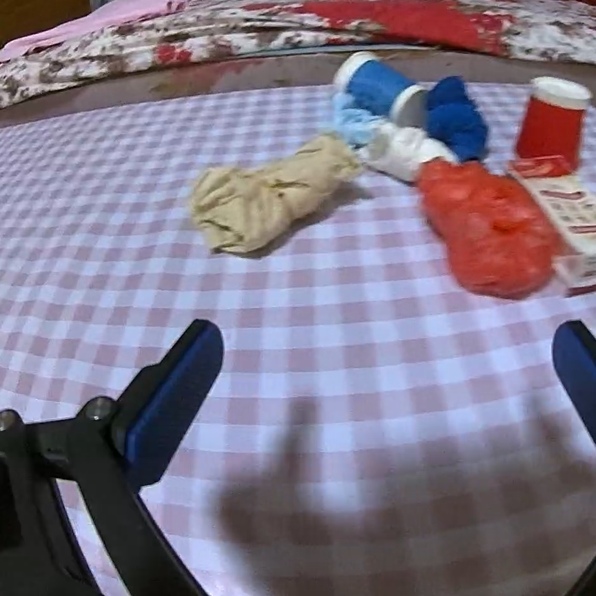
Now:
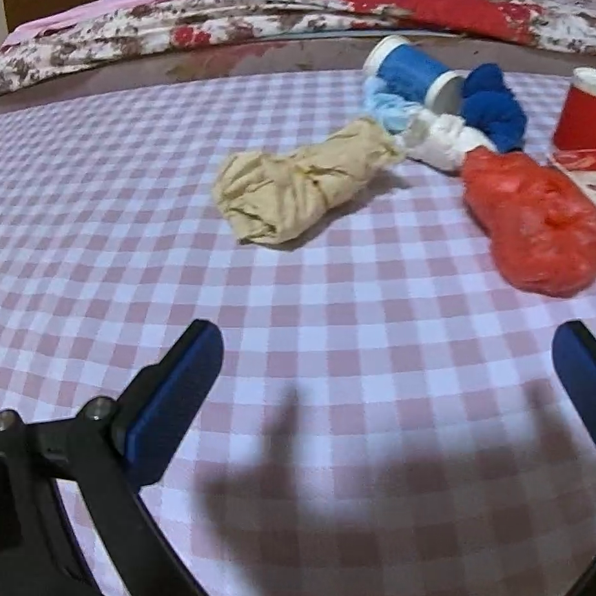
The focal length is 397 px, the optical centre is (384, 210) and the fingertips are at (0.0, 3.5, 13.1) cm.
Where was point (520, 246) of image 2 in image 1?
[468, 250]
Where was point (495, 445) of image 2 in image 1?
[461, 443]
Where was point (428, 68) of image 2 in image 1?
[394, 82]
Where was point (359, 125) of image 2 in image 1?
[322, 140]
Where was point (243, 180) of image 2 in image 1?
[215, 194]
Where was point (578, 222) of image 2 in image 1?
[526, 227]
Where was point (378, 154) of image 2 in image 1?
[340, 167]
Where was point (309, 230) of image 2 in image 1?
[275, 240]
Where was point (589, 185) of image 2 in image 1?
[543, 191]
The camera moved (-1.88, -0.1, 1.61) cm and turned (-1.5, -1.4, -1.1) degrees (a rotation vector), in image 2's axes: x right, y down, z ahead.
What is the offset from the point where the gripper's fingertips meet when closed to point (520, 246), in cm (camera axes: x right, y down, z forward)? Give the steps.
Match in image 1: (468, 250)
Lens distortion: too large to triangulate
Depth ≈ 19.6 cm
Right of the camera ≈ 7.0 cm
Down from the camera ≈ 1.8 cm
From the fingertips = (right, down, depth) - fingertips = (7.0, 1.8, 19.6) - (0.0, 3.5, 13.1) = (7.0, -1.7, 6.5) cm
Is that point where the fingertips would close? no
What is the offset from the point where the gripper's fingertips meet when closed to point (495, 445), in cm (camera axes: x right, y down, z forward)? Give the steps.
Match in image 1: (461, 443)
Lens distortion: too large to triangulate
Depth ≈ 13.8 cm
Right of the camera ≈ 4.6 cm
Down from the camera ≈ 9.6 cm
From the fingertips = (right, down, depth) - fingertips = (4.6, 9.6, 13.8) - (0.0, 3.5, 13.1) = (4.6, 6.1, 0.7) cm
Is that point where the fingertips would close? no
